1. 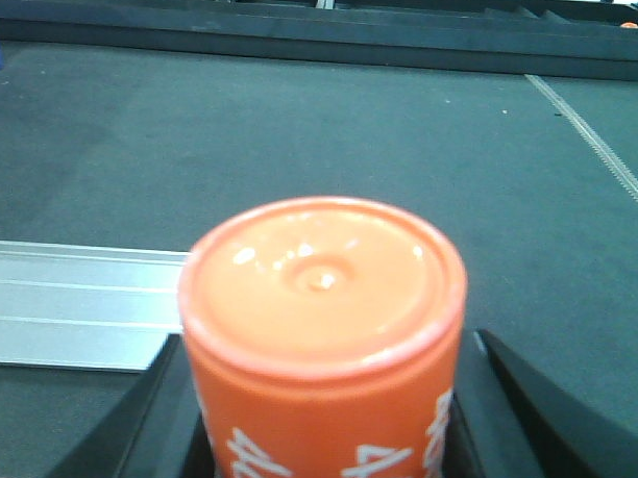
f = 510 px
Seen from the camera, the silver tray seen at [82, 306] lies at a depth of 444 millimeters.
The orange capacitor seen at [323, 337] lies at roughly 72 millimeters from the camera.
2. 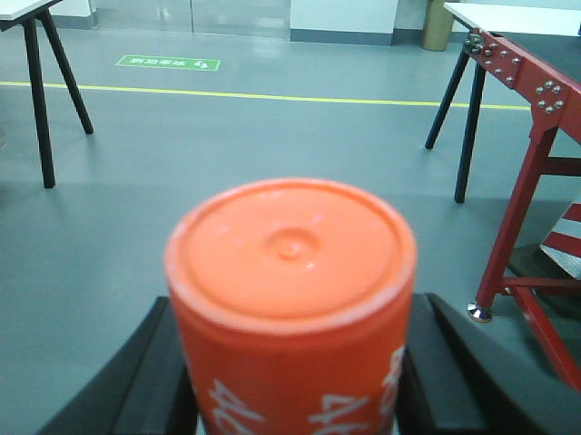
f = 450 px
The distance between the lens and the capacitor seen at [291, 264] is 91 millimeters.
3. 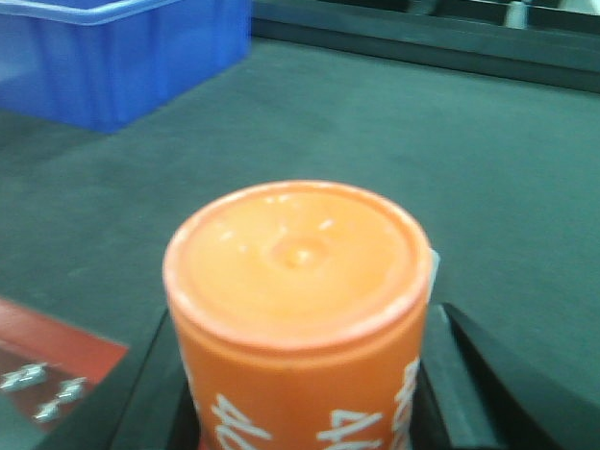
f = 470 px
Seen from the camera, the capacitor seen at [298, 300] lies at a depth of 73 millimeters.
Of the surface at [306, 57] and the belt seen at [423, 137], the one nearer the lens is the belt seen at [423, 137].
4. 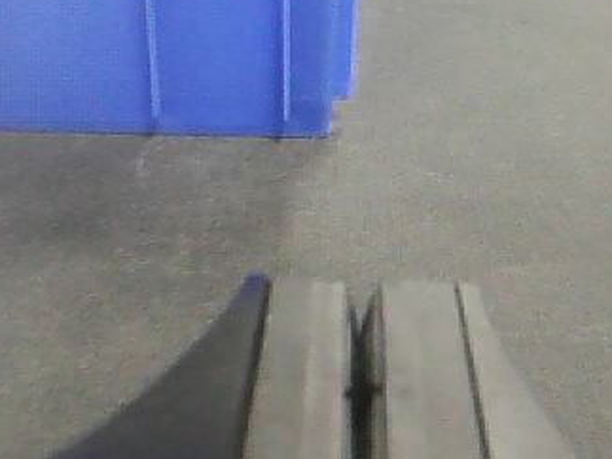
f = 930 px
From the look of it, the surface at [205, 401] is 88 millimeters from the camera.
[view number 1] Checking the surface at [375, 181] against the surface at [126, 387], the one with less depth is the surface at [126, 387].
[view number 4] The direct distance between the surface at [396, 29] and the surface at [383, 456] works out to 601 millimeters.
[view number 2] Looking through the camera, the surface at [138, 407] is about 92 millimeters away.
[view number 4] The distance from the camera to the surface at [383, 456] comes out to 83 millimeters.
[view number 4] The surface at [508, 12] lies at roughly 708 millimeters from the camera.
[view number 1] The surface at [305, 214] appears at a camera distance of 94 millimeters.
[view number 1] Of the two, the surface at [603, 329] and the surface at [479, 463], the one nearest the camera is the surface at [479, 463].
